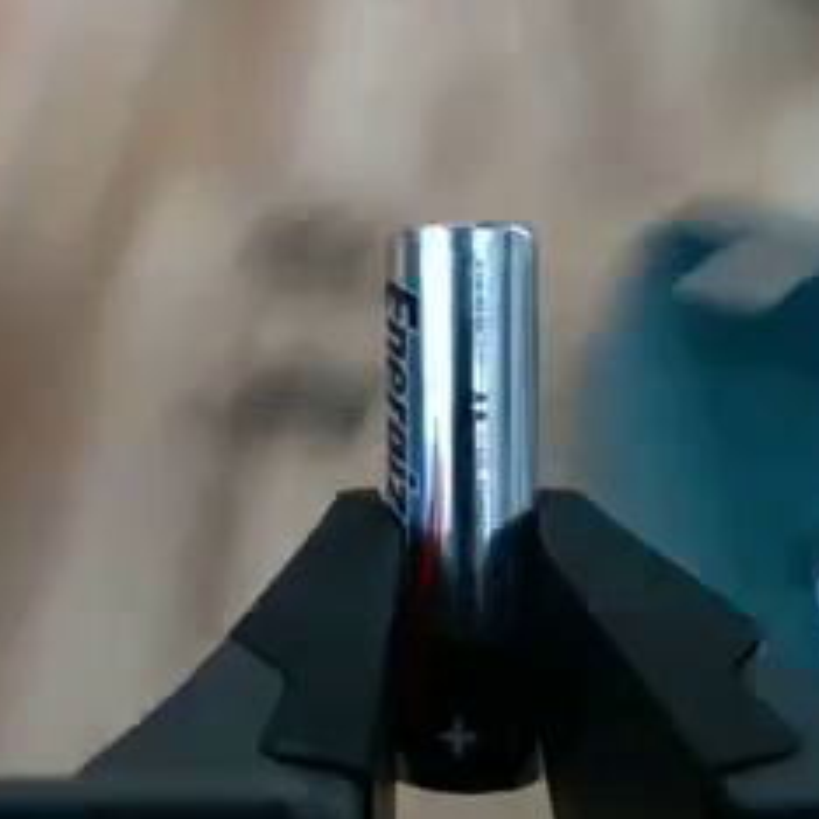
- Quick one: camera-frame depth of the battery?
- 3.7 inches
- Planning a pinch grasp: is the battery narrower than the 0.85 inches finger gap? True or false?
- true
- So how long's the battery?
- 1.8 inches
